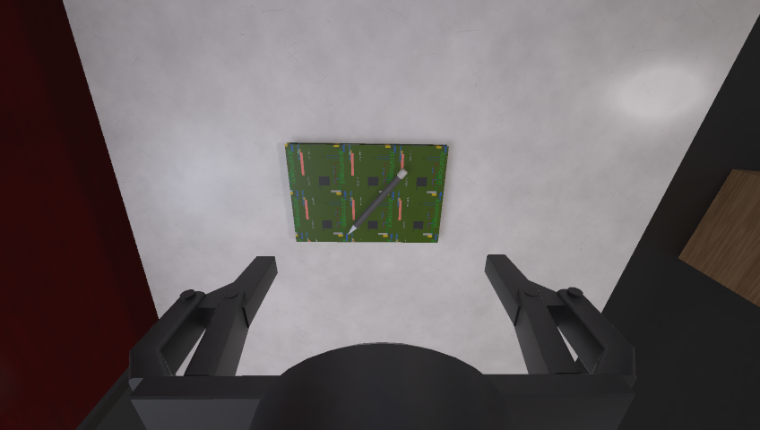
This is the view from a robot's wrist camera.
Along the tool axis, the book located at (357, 182) sits beyond the tool tip by 24.5cm.
Along the tool axis, the pen located at (378, 199) sits beyond the tool tip by 23.7cm.
Along the tool axis, the surface at (133, 210) sits beyond the tool tip by 25.2cm.
Along the tool axis, the surface at (358, 212) sits beyond the tool tip by 24.5cm.
Along the tool axis, the surface at (177, 198) sits beyond the tool tip by 25.3cm.
